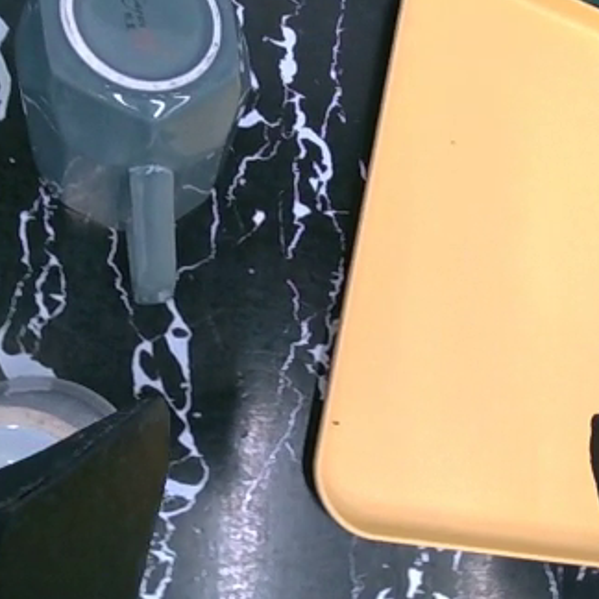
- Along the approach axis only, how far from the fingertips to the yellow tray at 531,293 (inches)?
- about 7.4 in
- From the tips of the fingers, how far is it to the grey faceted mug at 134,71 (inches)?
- about 5.6 in
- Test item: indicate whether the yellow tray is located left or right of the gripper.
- right
